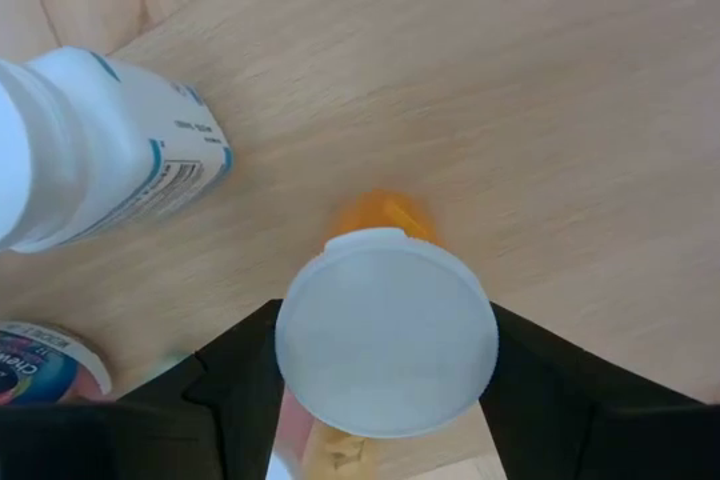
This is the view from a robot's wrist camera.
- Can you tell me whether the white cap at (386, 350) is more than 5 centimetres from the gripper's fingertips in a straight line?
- no
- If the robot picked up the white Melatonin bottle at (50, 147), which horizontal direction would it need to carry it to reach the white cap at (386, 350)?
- right
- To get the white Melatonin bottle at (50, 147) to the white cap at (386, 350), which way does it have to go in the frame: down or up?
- down
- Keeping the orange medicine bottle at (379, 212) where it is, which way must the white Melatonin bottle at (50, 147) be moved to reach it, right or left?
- right
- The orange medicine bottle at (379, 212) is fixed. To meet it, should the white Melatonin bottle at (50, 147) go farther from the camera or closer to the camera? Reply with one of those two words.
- farther
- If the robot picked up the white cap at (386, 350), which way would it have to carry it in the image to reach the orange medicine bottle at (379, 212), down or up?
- up
